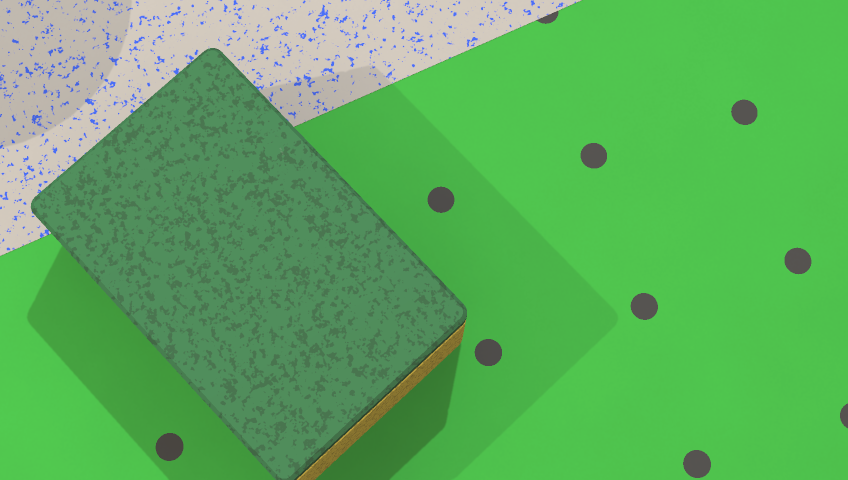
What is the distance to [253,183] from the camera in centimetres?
36.2

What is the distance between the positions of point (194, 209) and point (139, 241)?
1.5 centimetres

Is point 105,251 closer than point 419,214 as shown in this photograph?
Yes

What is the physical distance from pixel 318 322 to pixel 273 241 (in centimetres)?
2.2

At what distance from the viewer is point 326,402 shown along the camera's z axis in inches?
13.81

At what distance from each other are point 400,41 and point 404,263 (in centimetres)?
7.9

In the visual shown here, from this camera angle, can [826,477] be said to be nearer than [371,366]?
No

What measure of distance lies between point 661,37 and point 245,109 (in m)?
0.118

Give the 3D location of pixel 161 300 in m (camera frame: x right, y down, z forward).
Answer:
(-0.061, 0.014, 0.356)

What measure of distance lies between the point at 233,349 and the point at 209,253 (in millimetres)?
23

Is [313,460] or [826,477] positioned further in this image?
[826,477]

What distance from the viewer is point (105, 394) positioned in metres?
0.389

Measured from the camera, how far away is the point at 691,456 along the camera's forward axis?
1.269 ft

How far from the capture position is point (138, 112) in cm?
36.6

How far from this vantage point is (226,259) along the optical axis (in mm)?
358

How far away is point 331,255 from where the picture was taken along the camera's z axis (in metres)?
0.358

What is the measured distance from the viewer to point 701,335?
1.292 ft

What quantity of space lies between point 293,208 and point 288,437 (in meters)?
0.054

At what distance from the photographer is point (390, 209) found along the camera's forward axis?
1.314 feet

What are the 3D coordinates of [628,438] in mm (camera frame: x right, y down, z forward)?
(52, 50, 388)

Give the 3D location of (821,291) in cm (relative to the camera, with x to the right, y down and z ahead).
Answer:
(10.3, 1.3, 39.6)
